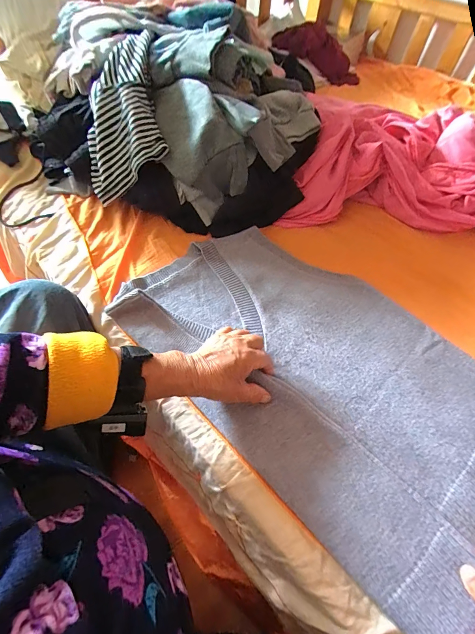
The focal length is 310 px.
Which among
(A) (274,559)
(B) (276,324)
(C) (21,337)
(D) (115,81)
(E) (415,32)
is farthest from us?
(E) (415,32)

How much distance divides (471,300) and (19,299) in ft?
2.31

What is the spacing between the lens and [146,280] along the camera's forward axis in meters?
0.52

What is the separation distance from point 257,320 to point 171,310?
137 mm

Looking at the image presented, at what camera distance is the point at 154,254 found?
56.1 cm

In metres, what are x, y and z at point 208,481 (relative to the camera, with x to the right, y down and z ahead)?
(-0.037, 0.204, 0.388)

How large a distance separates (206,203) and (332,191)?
9.81 inches

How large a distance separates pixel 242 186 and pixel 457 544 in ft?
1.92

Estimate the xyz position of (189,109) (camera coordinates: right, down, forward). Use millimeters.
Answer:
(-81, -350, 526)

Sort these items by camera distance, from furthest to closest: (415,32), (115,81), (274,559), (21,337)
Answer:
(415,32) > (115,81) > (274,559) > (21,337)

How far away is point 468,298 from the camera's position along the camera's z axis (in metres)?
0.55

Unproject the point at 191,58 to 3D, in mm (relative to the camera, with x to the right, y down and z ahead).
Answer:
(-80, -452, 546)

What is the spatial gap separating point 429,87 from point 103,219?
1291 mm

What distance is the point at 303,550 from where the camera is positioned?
33.2 centimetres

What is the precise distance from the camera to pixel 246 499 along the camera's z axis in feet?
1.17

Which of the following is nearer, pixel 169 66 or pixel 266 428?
pixel 266 428

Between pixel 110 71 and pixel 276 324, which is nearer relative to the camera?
pixel 276 324

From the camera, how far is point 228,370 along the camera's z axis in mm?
367

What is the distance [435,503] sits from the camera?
35.3 centimetres

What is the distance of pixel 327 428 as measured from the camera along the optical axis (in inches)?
15.40

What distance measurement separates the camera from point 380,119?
0.79m

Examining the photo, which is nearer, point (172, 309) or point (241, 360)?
point (241, 360)

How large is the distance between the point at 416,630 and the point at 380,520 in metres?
0.09
